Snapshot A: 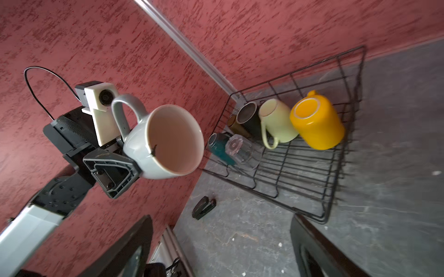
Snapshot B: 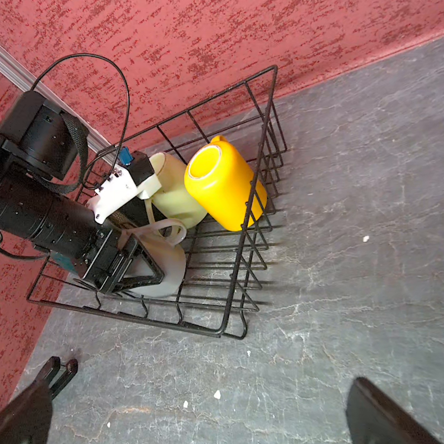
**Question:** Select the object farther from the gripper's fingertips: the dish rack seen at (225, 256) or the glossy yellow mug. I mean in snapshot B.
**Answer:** the dish rack

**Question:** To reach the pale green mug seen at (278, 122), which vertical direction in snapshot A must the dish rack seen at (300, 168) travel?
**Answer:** up

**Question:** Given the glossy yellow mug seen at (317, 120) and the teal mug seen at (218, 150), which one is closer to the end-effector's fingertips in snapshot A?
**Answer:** the glossy yellow mug

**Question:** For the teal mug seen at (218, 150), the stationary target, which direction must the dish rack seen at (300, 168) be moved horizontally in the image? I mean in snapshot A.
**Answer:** left

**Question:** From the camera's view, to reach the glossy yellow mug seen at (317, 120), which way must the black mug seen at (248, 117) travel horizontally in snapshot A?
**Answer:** right

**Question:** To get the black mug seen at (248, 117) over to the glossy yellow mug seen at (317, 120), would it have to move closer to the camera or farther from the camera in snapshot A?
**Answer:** closer

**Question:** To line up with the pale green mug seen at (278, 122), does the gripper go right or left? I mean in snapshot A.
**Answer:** right

